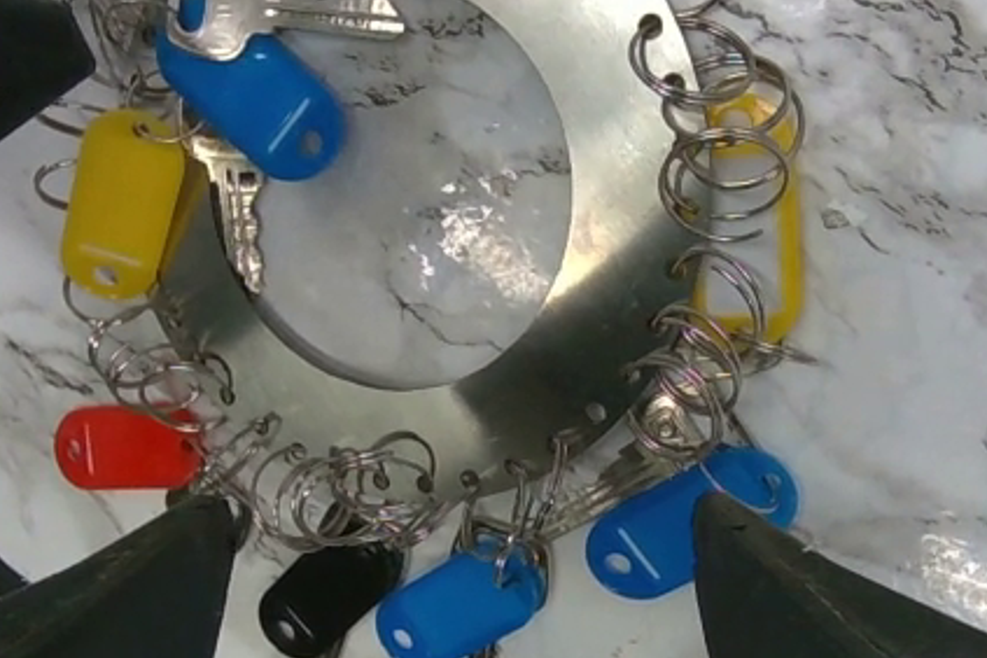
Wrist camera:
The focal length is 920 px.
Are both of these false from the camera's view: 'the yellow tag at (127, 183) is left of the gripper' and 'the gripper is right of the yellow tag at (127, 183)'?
No.

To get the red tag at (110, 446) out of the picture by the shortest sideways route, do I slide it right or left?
Left.

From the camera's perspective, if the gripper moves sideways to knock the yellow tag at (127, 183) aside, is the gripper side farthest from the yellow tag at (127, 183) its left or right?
Right.

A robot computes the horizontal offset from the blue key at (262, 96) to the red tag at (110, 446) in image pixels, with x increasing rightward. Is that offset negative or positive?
Negative.

